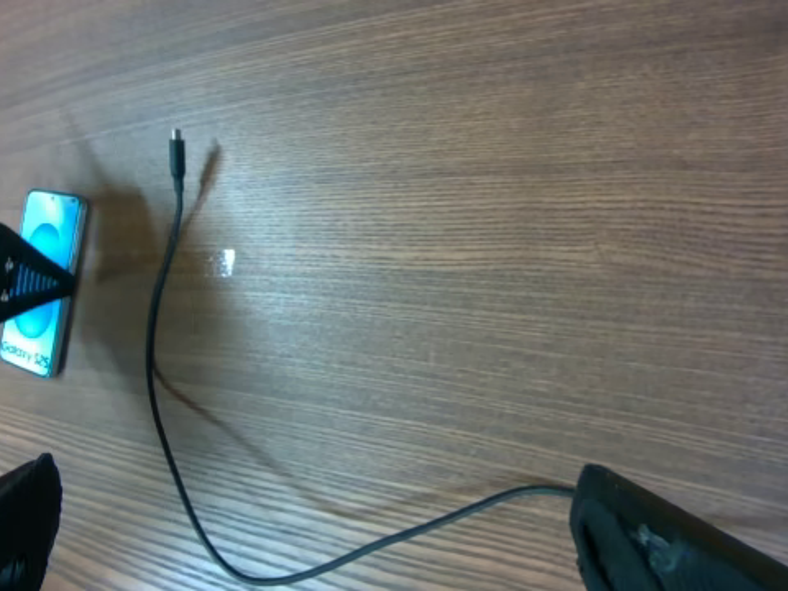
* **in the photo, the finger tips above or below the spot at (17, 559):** above
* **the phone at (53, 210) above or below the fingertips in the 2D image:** above
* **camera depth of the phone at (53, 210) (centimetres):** 41.9
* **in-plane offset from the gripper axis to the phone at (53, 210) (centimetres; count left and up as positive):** +21.1, -4.3
